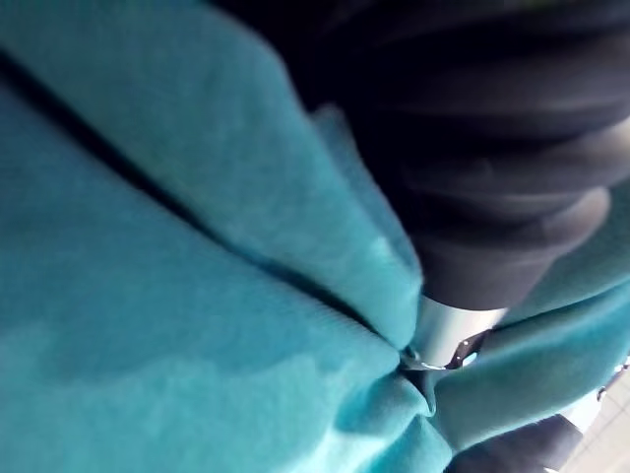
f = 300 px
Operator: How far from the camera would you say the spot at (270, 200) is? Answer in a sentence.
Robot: The spot at (270, 200) sits 0.064 m from the camera.
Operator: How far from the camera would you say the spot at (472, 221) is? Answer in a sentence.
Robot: The spot at (472, 221) sits 0.072 m from the camera.
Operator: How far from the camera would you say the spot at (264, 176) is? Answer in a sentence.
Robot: The spot at (264, 176) sits 0.061 m from the camera.
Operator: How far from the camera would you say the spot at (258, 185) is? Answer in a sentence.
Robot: The spot at (258, 185) sits 0.062 m from the camera.
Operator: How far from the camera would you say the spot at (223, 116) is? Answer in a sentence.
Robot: The spot at (223, 116) sits 0.060 m from the camera.
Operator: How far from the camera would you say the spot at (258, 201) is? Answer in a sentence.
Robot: The spot at (258, 201) sits 0.063 m from the camera.
